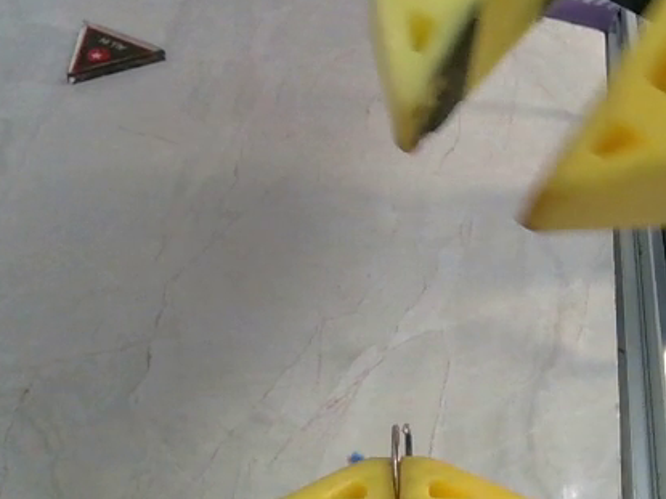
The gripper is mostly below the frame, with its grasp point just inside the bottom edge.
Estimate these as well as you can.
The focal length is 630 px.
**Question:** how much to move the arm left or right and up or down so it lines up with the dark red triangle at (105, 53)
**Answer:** left by 20.4 cm and up by 0.8 cm

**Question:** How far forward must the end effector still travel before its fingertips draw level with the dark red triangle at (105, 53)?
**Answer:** about 39.4 cm

